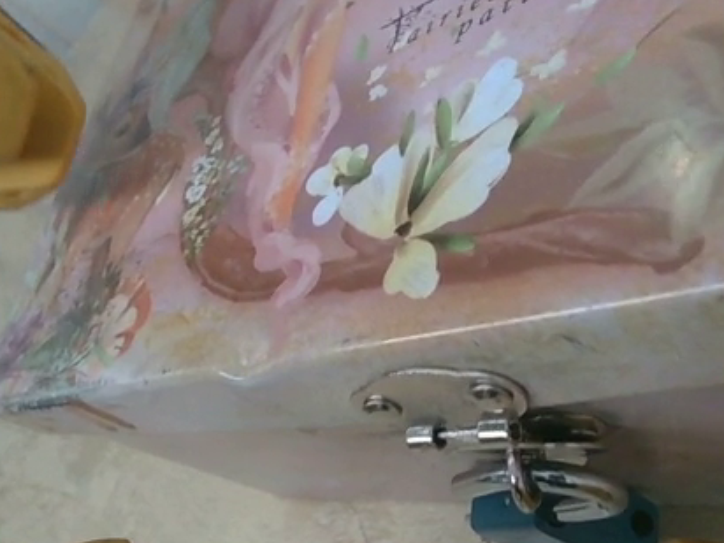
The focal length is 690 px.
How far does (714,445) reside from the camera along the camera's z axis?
0.091 metres

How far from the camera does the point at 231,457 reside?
0.148 m

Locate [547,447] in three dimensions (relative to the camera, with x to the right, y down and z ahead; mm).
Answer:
(25, 24, 90)

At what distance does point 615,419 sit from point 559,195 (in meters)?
0.036

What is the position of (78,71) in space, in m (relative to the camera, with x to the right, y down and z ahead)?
(-0.232, -0.163, 0.588)

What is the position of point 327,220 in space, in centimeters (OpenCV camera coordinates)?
(-0.4, -0.7, 9.3)

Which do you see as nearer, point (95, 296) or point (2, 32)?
point (2, 32)

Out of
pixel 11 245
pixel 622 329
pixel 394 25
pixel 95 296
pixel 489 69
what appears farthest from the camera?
pixel 11 245

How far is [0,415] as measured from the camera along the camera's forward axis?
0.146 m

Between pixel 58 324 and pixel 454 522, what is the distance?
9.6 centimetres

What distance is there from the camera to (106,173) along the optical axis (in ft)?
0.525

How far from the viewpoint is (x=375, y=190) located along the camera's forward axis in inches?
3.48

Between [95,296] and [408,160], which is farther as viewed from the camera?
[95,296]

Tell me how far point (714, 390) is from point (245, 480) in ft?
0.435

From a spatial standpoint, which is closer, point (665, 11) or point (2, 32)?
point (665, 11)

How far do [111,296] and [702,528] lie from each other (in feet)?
0.383

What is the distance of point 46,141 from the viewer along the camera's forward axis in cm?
12.2

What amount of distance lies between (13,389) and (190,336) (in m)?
0.060

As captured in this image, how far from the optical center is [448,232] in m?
0.075

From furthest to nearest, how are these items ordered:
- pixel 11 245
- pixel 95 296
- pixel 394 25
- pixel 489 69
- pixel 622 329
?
pixel 11 245, pixel 95 296, pixel 394 25, pixel 489 69, pixel 622 329

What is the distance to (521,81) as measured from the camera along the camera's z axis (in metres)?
0.080

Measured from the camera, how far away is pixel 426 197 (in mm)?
81

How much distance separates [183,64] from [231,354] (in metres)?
0.090
